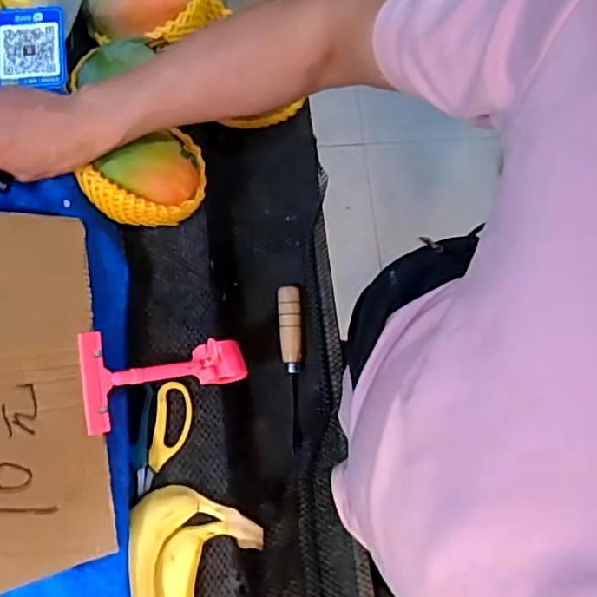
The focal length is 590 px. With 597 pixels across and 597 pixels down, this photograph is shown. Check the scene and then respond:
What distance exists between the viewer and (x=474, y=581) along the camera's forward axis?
390 mm

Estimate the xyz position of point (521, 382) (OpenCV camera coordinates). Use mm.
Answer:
(109, 39, 323)

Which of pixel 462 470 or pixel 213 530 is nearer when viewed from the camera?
pixel 462 470

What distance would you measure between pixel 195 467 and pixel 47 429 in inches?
6.66

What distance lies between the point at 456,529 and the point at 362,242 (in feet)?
4.17

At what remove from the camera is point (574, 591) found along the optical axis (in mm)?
313

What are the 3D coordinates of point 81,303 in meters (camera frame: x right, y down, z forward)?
(-0.197, 0.003, 0.507)

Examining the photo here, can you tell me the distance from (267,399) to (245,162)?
0.29 m

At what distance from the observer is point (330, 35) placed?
42.9 cm

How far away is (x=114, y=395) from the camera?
520mm

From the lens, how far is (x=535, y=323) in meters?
0.31

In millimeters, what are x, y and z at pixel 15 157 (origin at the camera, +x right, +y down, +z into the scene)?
(-240, -120, 455)

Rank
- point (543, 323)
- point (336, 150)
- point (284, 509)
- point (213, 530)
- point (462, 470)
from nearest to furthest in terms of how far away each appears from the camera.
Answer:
1. point (543, 323)
2. point (462, 470)
3. point (213, 530)
4. point (284, 509)
5. point (336, 150)

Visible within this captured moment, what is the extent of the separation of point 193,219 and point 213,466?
0.823 feet

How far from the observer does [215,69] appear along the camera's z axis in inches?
17.76

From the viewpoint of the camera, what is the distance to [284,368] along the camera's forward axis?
674 mm

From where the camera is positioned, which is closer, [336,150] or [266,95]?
[266,95]

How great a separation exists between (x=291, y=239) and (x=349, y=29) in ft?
1.02

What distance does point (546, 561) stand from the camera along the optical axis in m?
0.33

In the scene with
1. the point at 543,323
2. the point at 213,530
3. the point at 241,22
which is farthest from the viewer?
the point at 213,530

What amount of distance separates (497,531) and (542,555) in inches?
1.22

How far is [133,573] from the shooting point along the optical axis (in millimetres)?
508

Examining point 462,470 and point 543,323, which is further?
point 462,470
